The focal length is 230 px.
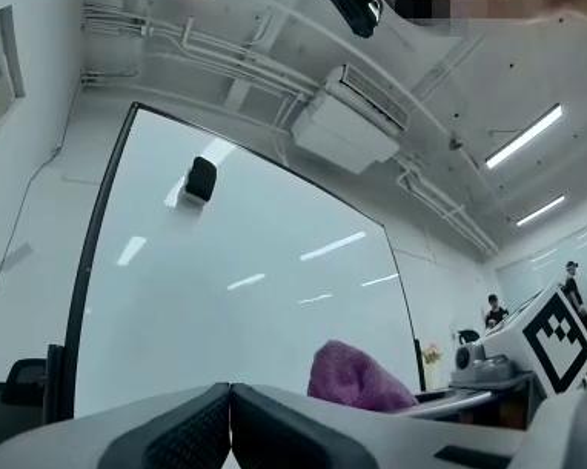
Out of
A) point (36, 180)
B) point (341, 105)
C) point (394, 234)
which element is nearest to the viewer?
point (36, 180)

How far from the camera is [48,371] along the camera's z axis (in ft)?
0.478

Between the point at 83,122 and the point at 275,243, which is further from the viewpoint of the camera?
the point at 83,122

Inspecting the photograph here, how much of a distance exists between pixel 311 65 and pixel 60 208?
228.8cm

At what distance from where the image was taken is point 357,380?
150mm

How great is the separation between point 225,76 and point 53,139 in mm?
1450

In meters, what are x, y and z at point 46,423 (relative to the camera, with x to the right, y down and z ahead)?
(-0.269, 0.219, 0.113)

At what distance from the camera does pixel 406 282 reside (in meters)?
2.539

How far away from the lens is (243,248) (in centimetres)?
48.9

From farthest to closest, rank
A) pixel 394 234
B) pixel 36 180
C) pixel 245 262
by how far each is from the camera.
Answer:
1. pixel 394 234
2. pixel 36 180
3. pixel 245 262

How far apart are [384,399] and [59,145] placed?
72.57 inches

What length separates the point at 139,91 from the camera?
1.508m

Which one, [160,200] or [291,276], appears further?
[291,276]

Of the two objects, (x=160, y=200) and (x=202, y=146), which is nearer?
(x=160, y=200)

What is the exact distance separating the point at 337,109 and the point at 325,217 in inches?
57.18

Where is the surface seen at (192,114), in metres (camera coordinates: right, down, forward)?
(-0.760, -1.009, 1.696)

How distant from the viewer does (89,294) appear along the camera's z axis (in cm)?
23.5

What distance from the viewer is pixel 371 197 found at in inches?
112.44

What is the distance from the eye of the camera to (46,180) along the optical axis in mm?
821

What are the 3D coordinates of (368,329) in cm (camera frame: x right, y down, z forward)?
(24.8, 29.3, 71.9)

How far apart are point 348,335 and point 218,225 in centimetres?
46.2

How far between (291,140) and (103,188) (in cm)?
222.1

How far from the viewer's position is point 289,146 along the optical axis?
2.298 meters
